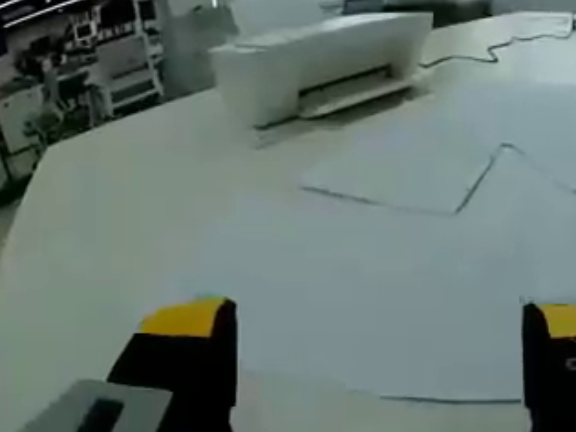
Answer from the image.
The estimated distance from the surface at (472, 204) to the surface at (262, 378) is 0.25 m.
In this image, the depth of the surface at (63, 134) is roughly 4.03 m.
Between the surface at (355, 61) and the surface at (262, 378), the greater distance from the camera belongs to the surface at (355, 61).
